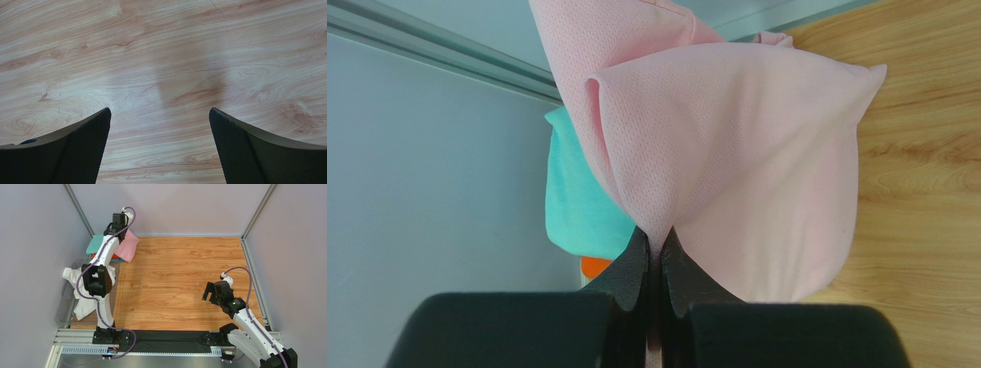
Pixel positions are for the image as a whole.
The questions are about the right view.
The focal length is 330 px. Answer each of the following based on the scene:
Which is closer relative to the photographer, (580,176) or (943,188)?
(943,188)

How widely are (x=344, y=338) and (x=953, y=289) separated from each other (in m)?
0.497

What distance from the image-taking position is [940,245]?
259mm

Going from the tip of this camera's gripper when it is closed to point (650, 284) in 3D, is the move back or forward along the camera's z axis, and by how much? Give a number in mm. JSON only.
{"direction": "back", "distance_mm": 69}

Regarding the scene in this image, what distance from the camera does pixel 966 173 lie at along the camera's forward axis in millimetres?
252

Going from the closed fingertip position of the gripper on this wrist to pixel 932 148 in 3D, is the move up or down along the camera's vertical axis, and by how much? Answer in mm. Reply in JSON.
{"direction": "up", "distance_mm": 50}

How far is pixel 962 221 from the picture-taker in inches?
9.94

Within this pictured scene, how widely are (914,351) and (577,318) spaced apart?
1.117 ft

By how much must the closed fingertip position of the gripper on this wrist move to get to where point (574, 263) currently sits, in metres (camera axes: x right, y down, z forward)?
(-0.125, 0.095, 0.346)

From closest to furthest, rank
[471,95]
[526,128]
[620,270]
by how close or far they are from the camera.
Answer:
[620,270] < [471,95] < [526,128]

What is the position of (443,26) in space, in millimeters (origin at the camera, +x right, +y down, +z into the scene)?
(-224, -168, 342)

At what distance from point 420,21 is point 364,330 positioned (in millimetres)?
296

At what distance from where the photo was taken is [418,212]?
1.094 feet

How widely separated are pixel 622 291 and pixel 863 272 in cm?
28.6

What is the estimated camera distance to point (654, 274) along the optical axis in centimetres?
8.7

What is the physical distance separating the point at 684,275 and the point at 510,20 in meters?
0.374

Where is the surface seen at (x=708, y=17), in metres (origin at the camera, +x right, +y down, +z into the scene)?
(0.054, -0.181, 0.351)

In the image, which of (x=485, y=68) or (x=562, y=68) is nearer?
(x=562, y=68)

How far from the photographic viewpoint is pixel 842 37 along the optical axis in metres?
0.296

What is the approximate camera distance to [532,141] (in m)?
0.455

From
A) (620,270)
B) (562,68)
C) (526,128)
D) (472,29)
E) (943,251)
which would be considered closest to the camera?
(620,270)

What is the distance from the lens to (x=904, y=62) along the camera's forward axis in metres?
0.273

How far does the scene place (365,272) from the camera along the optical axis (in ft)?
0.962

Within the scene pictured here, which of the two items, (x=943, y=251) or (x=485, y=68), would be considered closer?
(x=943, y=251)

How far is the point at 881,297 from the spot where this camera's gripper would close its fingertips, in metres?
0.241

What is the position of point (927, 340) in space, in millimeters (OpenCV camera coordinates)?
(215, 122, 262)

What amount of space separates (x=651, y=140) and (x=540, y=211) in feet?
1.245
